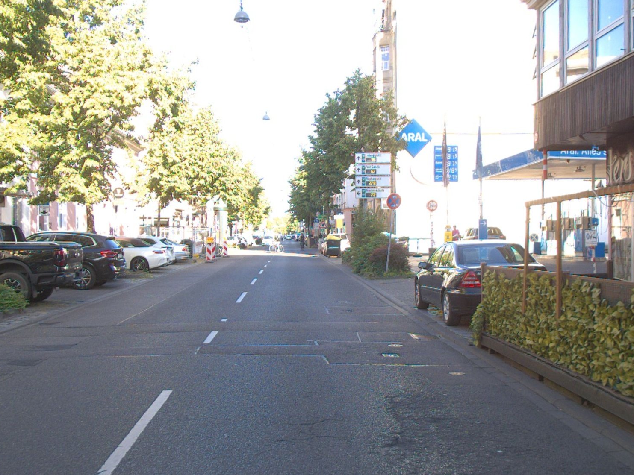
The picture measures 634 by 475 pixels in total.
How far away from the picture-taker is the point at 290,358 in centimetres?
879

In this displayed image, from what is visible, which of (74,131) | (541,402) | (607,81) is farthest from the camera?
(74,131)

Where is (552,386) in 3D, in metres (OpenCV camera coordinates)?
(2.40, 1.45, 7.07)

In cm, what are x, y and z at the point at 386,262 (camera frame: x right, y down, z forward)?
(253, 88, 2531)

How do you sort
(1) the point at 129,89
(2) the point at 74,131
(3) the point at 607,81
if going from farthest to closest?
(2) the point at 74,131 > (1) the point at 129,89 > (3) the point at 607,81

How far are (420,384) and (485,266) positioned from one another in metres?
3.07

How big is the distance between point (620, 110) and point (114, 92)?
1449cm

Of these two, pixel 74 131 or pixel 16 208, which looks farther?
pixel 16 208

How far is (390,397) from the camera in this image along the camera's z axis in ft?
22.0

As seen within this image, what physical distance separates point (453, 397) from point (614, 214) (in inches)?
440

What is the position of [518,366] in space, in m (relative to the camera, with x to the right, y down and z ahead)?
(2.37, 1.45, 8.15)

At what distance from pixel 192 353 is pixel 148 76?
50.6 ft

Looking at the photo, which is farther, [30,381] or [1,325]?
[1,325]

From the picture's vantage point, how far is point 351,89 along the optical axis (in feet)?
120

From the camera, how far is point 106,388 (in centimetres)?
700

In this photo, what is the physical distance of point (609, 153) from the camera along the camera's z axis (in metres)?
16.4

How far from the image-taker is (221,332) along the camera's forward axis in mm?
11019

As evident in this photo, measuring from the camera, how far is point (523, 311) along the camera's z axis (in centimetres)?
823

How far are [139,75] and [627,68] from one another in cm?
1466

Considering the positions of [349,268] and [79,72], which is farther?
[349,268]

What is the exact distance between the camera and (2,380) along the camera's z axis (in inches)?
300

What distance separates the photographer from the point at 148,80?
22490 mm

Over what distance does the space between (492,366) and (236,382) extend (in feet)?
10.6
